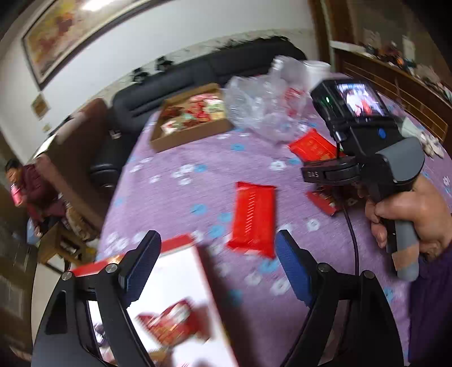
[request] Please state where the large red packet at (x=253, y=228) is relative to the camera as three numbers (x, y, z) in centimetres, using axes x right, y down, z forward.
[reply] (4.4, 5.3, 20.5)
